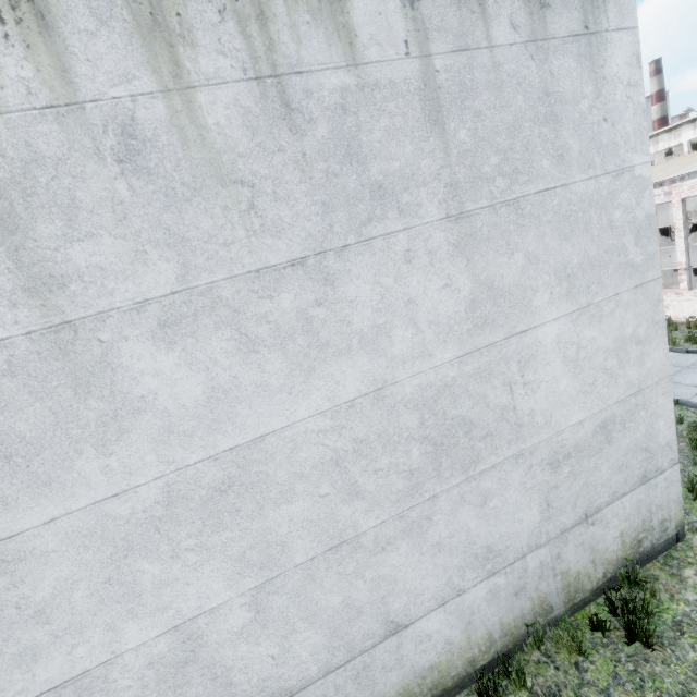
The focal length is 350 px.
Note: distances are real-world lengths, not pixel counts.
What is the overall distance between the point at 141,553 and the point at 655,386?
6.08 meters

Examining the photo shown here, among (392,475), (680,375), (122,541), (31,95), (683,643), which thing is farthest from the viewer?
(680,375)

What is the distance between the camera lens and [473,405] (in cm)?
371

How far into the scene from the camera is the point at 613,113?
381 cm

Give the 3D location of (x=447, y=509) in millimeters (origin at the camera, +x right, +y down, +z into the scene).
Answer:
(1067, 1738, 3771)

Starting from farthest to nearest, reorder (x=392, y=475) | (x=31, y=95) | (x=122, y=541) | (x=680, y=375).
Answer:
(x=680, y=375)
(x=392, y=475)
(x=122, y=541)
(x=31, y=95)

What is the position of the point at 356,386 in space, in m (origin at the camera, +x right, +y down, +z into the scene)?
(0.08, 0.35, 3.28)

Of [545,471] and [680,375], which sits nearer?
[545,471]

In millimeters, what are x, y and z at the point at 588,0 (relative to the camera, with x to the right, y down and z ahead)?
(2439, -3534, 3539)

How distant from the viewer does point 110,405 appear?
2.68 meters

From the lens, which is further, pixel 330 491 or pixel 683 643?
pixel 683 643

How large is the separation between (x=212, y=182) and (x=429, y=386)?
2637mm

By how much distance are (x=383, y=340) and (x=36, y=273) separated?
106 inches

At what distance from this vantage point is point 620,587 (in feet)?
14.1

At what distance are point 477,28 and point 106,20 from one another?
305cm

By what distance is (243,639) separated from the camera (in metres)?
3.24

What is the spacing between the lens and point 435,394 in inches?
140

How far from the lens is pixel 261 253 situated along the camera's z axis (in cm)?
288

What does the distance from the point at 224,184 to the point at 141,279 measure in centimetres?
98

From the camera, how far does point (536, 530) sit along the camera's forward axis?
13.8 ft

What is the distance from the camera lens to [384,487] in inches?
138

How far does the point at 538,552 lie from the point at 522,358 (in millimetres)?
2463
